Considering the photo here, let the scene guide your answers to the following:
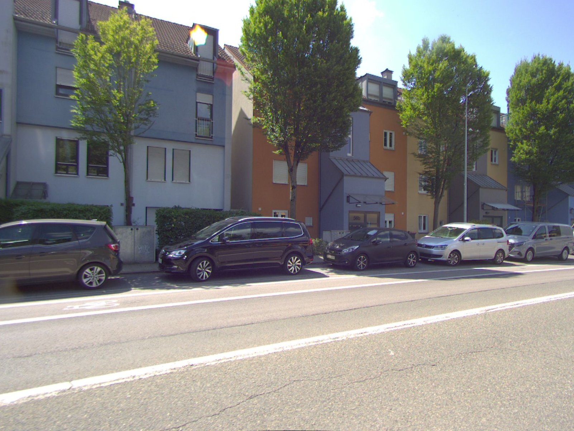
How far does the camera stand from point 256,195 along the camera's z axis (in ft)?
64.0

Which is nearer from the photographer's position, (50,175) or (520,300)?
(520,300)

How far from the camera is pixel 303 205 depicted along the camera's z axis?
20.8m

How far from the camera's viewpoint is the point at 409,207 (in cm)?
2461

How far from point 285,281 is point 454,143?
17733 millimetres

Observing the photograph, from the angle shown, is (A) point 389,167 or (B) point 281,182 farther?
(A) point 389,167

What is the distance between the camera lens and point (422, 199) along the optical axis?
82.5ft

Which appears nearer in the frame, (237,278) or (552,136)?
(237,278)

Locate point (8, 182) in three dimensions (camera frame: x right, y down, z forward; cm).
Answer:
(-1042, -116, 1347)

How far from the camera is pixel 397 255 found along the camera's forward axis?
13.2 m

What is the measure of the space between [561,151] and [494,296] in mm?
23224

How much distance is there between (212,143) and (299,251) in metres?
8.77

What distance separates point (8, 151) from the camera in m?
13.5

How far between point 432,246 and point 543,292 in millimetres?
7255

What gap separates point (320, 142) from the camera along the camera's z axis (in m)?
18.1

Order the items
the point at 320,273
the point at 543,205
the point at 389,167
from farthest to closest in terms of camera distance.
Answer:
the point at 543,205, the point at 389,167, the point at 320,273

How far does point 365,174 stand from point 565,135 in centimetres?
1533

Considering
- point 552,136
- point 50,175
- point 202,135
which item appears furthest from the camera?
point 552,136

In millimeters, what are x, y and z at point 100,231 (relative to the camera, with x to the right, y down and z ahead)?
(-4566, 372, 8747)

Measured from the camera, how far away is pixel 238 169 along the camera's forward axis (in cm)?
2128

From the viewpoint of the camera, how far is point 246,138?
1989cm

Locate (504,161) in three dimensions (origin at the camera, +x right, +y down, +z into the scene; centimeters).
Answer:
(1833, -436, 2936)

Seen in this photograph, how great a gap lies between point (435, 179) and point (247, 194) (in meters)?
11.5
